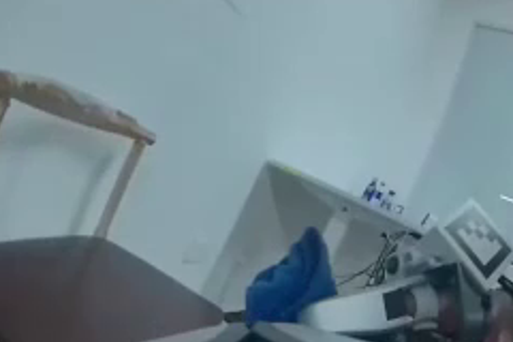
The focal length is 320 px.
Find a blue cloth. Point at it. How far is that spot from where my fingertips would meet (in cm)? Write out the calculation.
Where the fingertips would meet: pixel (259, 322), depth: about 11.0 cm
Blue cloth: pixel (287, 287), depth: about 20.3 cm
Ahead = object depth - fingertip depth = 20.3 - 11.0 = 9.3 cm
Right of the fingertips: about 2.5 cm
Down from the fingertips: about 2.1 cm
Total distance = sqrt(ahead^2 + right^2 + down^2) = sqrt(9.3^2 + 2.5^2 + 2.1^2) = 9.9 cm
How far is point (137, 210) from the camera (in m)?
0.850
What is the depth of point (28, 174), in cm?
61.3
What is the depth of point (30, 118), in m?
0.582
